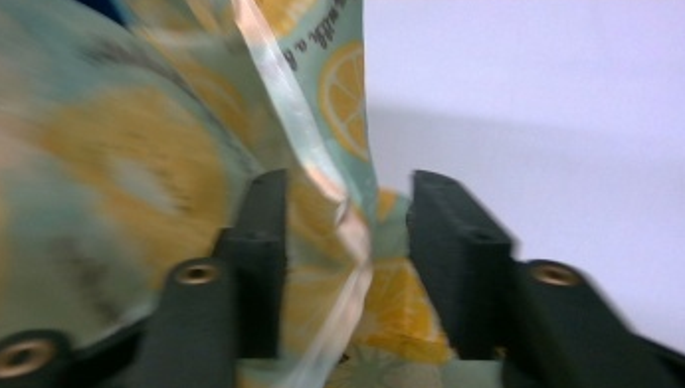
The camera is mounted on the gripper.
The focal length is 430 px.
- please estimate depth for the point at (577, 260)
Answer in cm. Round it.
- 18 cm
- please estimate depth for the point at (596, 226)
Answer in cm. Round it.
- 19 cm
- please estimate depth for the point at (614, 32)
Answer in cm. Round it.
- 27 cm
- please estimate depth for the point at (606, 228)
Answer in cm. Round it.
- 19 cm
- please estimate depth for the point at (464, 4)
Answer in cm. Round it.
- 32 cm
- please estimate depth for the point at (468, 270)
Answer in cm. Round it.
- 7 cm
